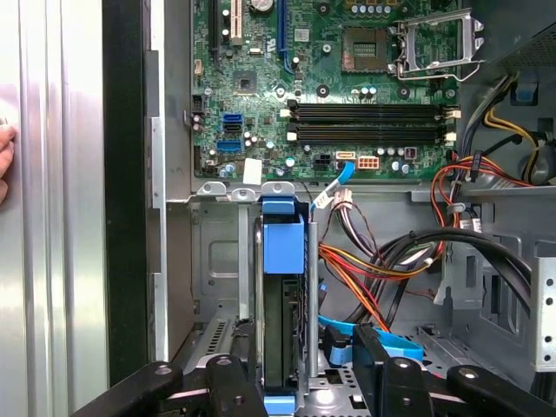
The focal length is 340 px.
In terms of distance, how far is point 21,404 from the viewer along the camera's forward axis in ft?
1.10

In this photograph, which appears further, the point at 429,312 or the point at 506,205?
the point at 429,312

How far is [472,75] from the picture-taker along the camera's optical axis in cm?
29.5

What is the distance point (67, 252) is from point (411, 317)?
343 mm

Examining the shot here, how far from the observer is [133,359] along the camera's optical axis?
6.39 inches

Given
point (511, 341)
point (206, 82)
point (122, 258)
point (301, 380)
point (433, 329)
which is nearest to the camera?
point (122, 258)

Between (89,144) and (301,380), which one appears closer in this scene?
(301,380)

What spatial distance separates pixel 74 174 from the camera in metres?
0.33

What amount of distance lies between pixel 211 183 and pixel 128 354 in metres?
0.09

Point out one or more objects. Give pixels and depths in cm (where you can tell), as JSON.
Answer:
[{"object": "drive cage", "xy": [217, 287], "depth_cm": 33.2}, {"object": "power cables", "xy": [382, 270]}, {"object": "disk", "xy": [281, 261], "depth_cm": 17.9}]

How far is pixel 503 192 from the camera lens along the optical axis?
243mm

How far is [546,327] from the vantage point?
17.6 cm

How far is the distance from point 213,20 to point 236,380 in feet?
1.00

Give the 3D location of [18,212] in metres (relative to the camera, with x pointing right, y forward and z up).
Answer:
(-0.253, 0.332, 0.000)

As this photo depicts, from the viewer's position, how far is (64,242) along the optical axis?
13.11 inches

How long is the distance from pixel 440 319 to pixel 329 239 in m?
0.14

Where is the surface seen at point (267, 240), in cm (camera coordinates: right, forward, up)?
(-0.5, 17.7, -1.4)

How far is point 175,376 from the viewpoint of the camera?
10.0 cm
